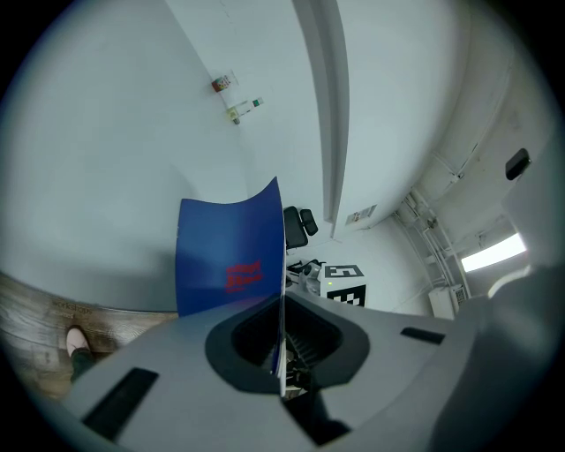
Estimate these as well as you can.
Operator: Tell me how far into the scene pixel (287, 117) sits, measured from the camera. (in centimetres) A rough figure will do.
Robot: 78 centimetres.
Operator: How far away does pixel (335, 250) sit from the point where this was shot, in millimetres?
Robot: 2665 millimetres.
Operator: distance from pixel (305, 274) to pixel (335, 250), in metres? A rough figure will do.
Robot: 2.72 metres.
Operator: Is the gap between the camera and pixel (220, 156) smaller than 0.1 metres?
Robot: No.
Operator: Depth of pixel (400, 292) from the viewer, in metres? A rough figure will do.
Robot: 2.06 metres.
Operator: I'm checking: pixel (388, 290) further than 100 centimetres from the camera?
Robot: Yes.
